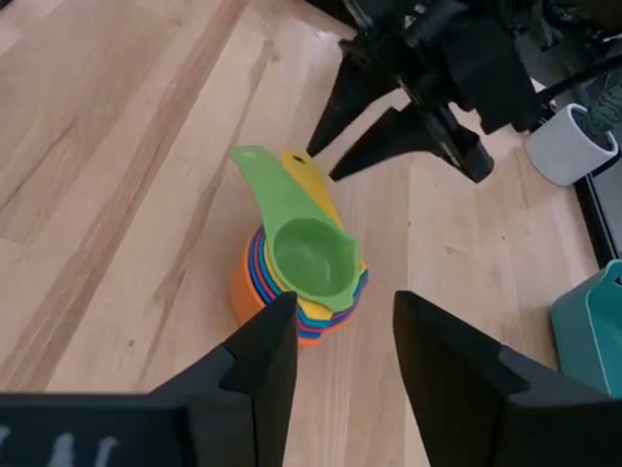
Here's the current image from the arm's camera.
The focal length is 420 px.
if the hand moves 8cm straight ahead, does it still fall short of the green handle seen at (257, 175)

Yes

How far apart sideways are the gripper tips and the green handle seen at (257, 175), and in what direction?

4.1cm left

